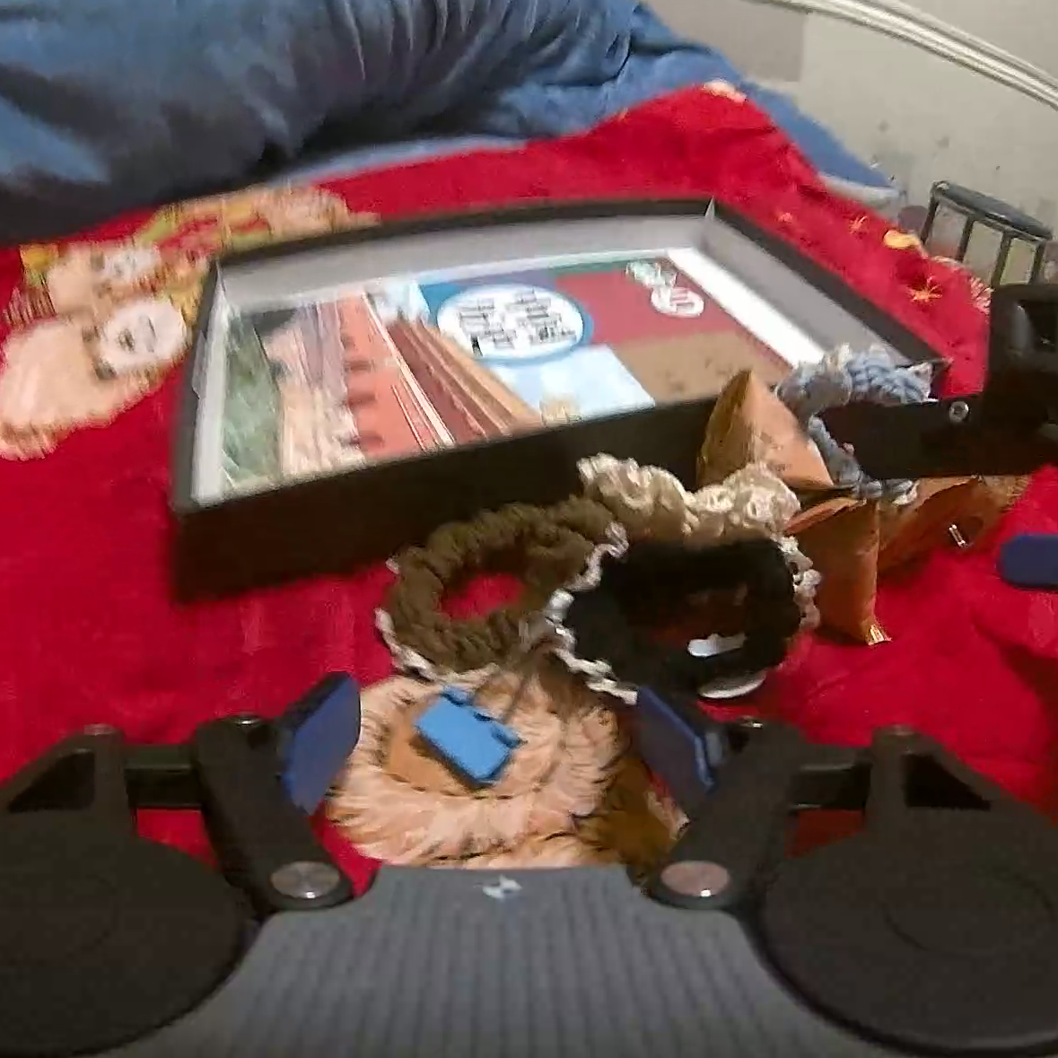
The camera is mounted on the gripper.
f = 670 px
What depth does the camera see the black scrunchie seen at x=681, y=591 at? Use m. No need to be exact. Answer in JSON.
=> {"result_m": 0.18}
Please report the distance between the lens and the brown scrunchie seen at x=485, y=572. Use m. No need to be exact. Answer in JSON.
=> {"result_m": 0.21}
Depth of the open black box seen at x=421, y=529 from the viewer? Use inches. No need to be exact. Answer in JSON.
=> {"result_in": 9}
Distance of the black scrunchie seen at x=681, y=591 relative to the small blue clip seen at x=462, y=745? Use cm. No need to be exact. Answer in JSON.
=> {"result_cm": 7}
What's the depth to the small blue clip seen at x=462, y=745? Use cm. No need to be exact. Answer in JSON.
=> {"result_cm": 16}
